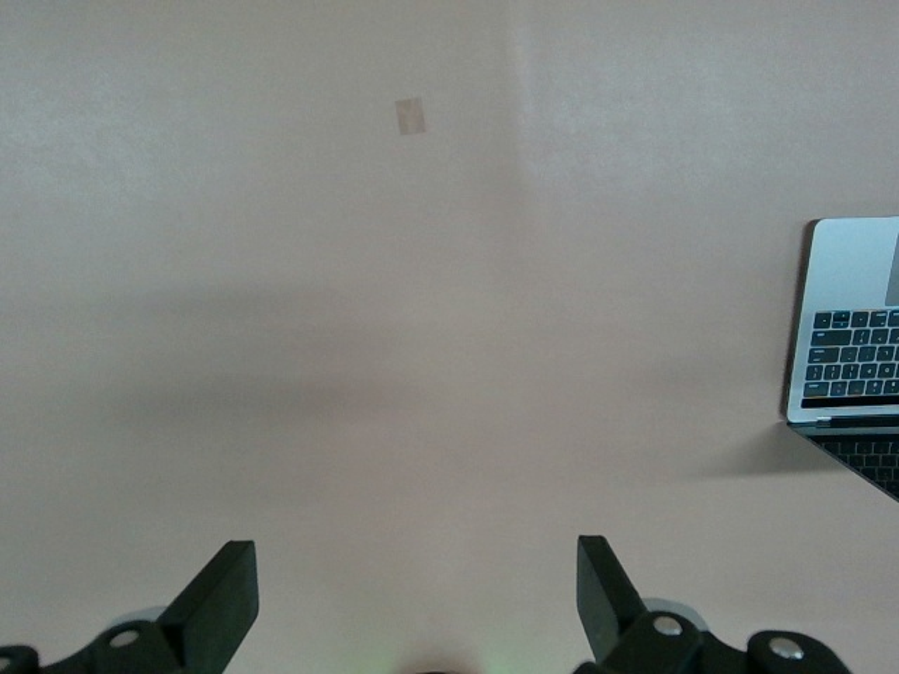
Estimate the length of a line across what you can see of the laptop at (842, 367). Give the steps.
True span: about 23.1 cm
Endpoints: (842, 218), (842, 461)
Span in pixels = 461 - 218 = 243 px
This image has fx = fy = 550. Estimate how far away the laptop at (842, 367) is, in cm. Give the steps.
Distance from the camera = focal length * true span / span in pixels = 550 * 23.1 / 243 = 52.3 cm
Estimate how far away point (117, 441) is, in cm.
56.8
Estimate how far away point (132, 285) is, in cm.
52.5
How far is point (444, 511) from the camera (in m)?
0.597
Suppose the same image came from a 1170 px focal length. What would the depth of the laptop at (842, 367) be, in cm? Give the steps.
Distance from the camera = focal length * true span / span in pixels = 1170 * 23.1 / 243 = 111.2 cm
